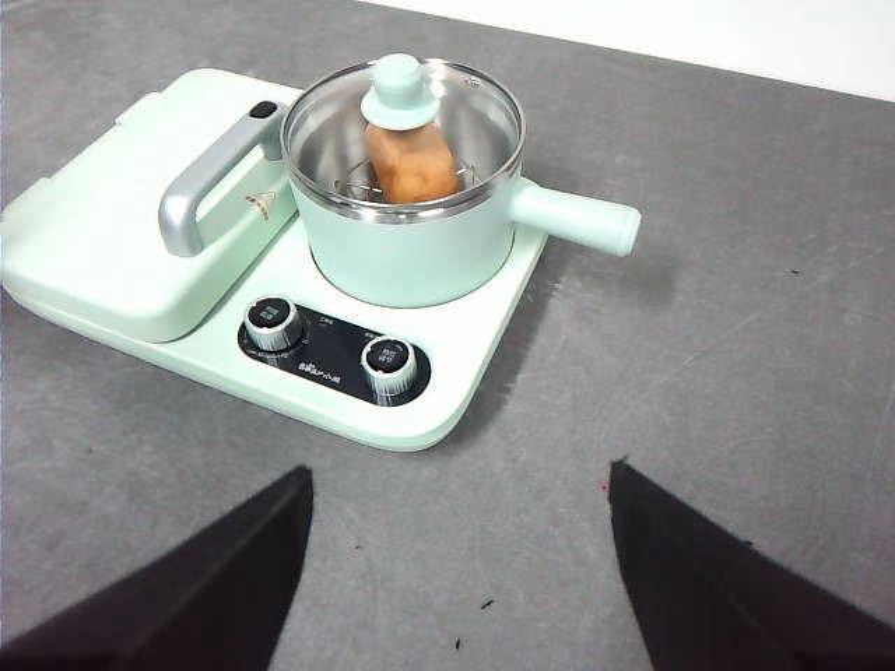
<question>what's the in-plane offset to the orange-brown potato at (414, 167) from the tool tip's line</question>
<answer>28 millimetres to the left and 26 millimetres up</answer>
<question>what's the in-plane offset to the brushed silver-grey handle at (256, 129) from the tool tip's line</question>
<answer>139 millimetres to the left and 46 millimetres up</answer>
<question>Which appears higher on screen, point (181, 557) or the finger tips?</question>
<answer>the finger tips</answer>
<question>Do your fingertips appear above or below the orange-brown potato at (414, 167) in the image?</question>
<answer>below</answer>
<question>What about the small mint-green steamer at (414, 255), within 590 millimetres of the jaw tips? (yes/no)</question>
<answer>yes</answer>
